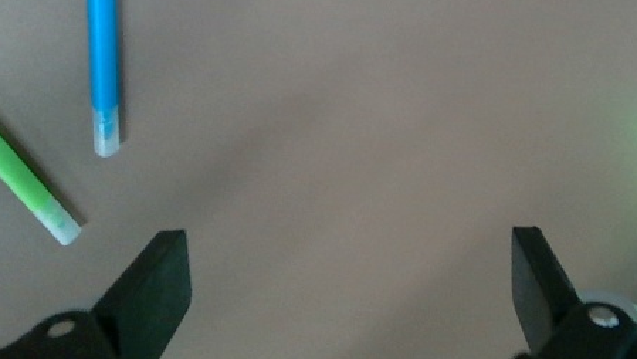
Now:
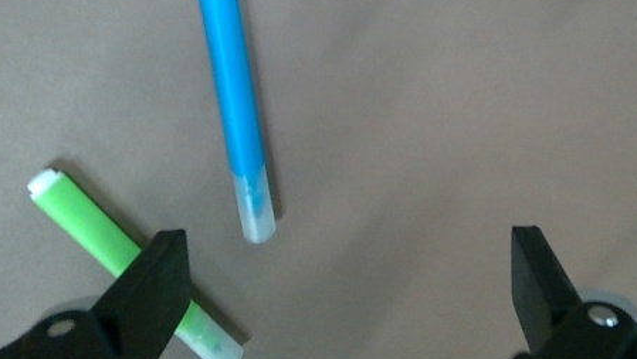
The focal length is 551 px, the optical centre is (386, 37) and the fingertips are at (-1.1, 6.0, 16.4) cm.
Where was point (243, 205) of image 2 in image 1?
[97, 129]
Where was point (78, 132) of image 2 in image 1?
out of view
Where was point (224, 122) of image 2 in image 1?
[92, 72]
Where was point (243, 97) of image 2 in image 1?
[108, 57]
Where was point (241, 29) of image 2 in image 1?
[115, 11]
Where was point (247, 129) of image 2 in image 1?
[108, 81]
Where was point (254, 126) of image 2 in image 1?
[114, 79]
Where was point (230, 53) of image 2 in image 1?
[104, 28]
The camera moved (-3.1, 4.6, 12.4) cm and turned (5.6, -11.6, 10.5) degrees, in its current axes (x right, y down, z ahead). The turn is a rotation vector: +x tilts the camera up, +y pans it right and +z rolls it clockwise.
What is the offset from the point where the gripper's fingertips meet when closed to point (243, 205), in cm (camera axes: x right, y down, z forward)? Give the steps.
In image 1: (97, 129)
Lens distortion: small, but there's too little parallax to triangulate reliably
Estimated depth ~ 24.7 cm
Right of the camera = (x - centre x) * depth / focal length = (243 - 386) * 24.7 / 551 = -6.4 cm
Down from the camera = (y - centre y) * depth / focal length = (205 - 37) * 24.7 / 551 = 7.5 cm
From the fingertips = (right, down, depth) - fingertips = (-6.4, 7.5, 24.7) - (-1.1, 6.0, 16.4) = (-5.3, 1.5, 8.3) cm
Would the fingertips close on that exact spot? no
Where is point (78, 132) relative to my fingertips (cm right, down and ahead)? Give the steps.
In image 1: out of view, so can't triangulate
Estimated depth ~ 24.0 cm
Right of the camera = (x - centre x) * depth / focal length = (78 - 386) * 24.0 / 551 = -13.4 cm
Down from the camera = (y - centre y) * depth / focal length = (132 - 37) * 24.0 / 551 = 4.1 cm
From the fingertips = (right, down, depth) - fingertips = (-13.4, 4.1, 24.0) - (-1.1, 6.0, 16.4) = (-12.3, -1.9, 7.6) cm
Would the fingertips close on that exact spot? no
